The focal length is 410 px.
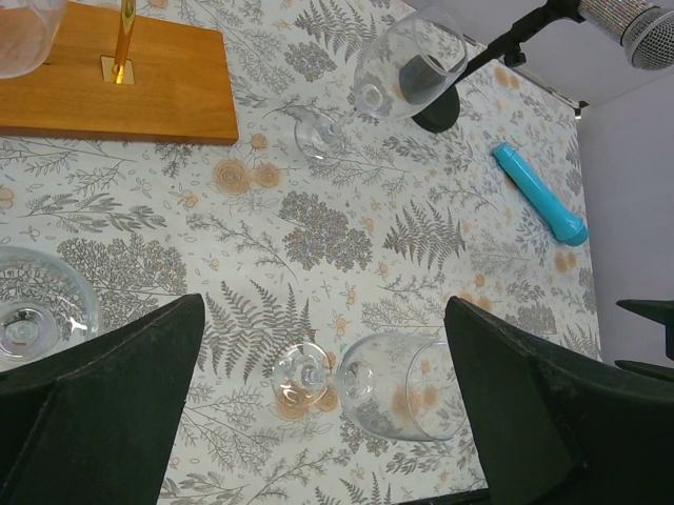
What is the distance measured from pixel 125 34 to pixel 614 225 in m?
0.898

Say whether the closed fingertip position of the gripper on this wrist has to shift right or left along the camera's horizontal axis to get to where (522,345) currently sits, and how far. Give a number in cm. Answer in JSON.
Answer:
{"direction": "right", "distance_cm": 4.7}

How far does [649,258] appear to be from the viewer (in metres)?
0.764

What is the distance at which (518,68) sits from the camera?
79.7cm

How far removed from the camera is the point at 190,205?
40.1 cm

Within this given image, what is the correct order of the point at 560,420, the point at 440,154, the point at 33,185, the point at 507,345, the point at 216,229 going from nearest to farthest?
1. the point at 560,420
2. the point at 507,345
3. the point at 33,185
4. the point at 216,229
5. the point at 440,154

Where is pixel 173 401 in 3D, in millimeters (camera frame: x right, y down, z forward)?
(-46, 43, 122)

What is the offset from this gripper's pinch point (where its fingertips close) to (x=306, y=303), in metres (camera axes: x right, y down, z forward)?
(-0.022, 0.033, 0.301)

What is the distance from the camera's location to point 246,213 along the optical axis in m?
0.432

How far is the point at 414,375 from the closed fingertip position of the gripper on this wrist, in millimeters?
144

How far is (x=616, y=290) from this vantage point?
2.600 feet

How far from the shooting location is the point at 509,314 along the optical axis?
635 millimetres

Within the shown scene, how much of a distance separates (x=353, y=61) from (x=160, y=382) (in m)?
0.540

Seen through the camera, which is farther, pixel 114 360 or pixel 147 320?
pixel 147 320

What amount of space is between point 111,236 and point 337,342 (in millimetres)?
253

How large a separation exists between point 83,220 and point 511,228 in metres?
0.606

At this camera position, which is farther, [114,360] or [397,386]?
[397,386]

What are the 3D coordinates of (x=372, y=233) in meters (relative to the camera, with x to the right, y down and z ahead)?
(0.054, -0.029, 0.517)

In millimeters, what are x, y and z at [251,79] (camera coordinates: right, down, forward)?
(-88, -200, 465)

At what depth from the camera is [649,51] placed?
37.3cm

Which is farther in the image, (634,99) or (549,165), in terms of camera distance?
(634,99)

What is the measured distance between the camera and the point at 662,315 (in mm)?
431

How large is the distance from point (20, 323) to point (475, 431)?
1.057 ft

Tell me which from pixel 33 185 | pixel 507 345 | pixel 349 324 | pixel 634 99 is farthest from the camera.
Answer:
pixel 634 99

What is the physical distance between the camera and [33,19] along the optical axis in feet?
0.639

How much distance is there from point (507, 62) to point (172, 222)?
1.463 feet

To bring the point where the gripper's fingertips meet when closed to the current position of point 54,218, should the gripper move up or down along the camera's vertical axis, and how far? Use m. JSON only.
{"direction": "up", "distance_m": 0.050}
